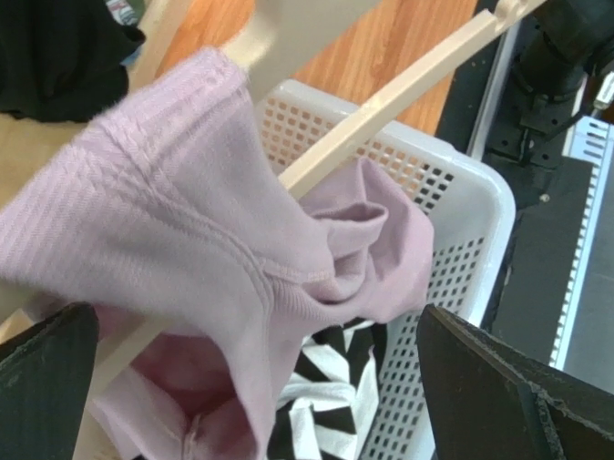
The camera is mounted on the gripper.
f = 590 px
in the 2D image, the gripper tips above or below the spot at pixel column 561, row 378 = above
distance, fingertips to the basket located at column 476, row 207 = 36.3cm
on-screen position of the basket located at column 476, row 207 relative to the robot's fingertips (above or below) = above
